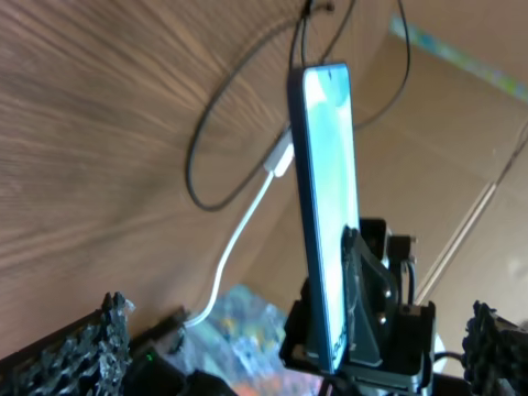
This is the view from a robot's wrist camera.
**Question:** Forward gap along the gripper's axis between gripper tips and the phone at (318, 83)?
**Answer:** 9.6 cm

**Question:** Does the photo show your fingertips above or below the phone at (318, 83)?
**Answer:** below

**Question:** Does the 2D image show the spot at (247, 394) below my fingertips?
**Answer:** yes

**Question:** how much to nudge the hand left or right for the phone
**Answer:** 0.8 cm right

